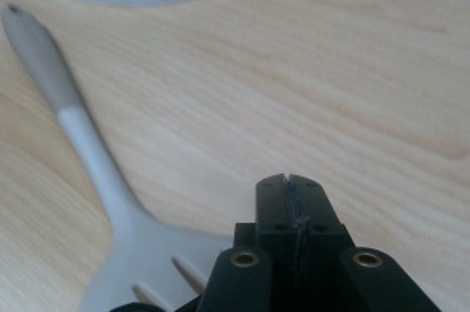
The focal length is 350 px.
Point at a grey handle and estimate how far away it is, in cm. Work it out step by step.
Pixel: (29, 39)
Edge pixels: (25, 68), (56, 48)
Size in pixels = sqrt((56 - 25)^2 + (68 - 48)^2) = 37 px
Actual size ≈ 2.4 cm
Distance from the camera = focal length * actual size / size in pixels = 350 * 2.4 / 37 = 22.7 cm
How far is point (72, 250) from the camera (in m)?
0.160
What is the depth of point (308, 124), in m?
0.199
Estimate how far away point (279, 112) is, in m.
0.204
